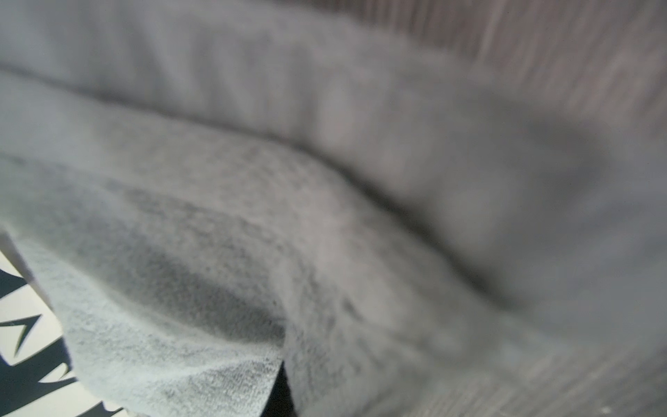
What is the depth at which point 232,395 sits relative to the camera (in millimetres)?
112

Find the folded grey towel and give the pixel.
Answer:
(216, 253)

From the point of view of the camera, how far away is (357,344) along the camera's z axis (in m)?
0.067

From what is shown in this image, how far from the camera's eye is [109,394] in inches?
4.89

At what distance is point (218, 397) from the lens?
4.51 inches

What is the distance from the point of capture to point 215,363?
0.341ft

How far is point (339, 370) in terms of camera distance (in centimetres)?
7.0

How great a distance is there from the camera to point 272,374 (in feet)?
0.322
